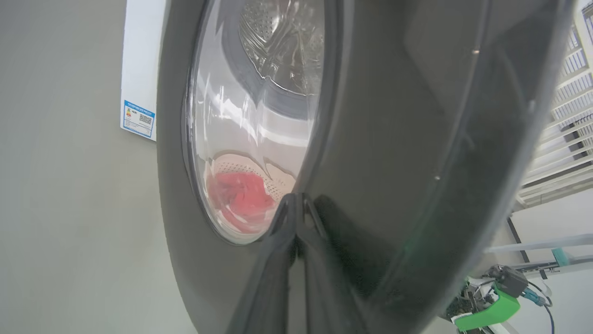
The camera's distance to the spot at 537,179 comes out to 1898 mm.
The estimated depth of the spot at 136,193 from the camera is 567 mm.
Between the spot at 59,13 and the spot at 105,162, the greater distance from the camera belongs to the spot at 59,13.
The spot at 122,150 is at a depth of 596 mm.
Along the camera's viewing axis, the spot at 182,314 is 494 mm out.
In this image, the depth of the spot at 91,102 is roughly 611 mm.
Taking depth into account, the spot at 537,179 and the spot at 122,150 are 2908 mm apart.
